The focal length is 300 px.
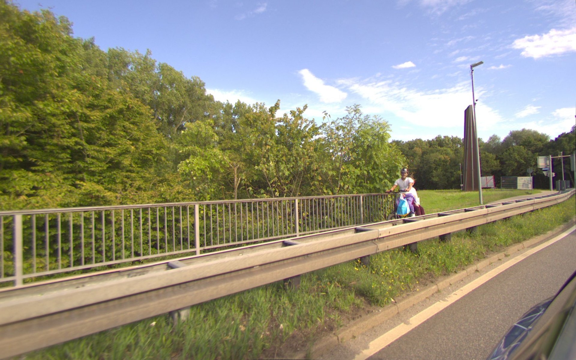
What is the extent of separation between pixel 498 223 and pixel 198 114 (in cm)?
6940

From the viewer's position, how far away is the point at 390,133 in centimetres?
924

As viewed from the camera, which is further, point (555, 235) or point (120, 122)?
point (120, 122)

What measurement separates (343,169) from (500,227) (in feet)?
14.2

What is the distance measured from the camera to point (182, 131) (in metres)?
12.4

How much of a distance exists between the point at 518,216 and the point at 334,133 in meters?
5.68

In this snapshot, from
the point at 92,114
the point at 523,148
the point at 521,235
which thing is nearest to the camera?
the point at 521,235

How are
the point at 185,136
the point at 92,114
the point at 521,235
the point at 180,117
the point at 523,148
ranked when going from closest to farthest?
the point at 521,235 → the point at 92,114 → the point at 185,136 → the point at 180,117 → the point at 523,148

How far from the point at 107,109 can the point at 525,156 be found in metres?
90.9

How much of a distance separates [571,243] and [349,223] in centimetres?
497

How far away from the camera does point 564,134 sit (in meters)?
72.7

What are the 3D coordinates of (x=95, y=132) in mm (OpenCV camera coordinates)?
(-6453, -1445, 10184)

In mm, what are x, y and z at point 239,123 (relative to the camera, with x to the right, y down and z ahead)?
(-2048, -2354, 13621)

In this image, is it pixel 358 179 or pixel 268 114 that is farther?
pixel 268 114

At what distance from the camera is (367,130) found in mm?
9190

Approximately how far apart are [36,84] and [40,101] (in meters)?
1.30

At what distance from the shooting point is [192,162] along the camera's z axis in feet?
40.4

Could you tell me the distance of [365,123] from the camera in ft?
29.9

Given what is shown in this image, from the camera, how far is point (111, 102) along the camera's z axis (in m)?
10.8

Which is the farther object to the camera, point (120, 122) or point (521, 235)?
point (120, 122)

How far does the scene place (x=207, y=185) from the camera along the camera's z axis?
13439 mm

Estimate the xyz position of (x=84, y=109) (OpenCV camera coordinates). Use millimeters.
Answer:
(-6035, -1938, 9014)

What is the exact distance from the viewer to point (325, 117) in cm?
894
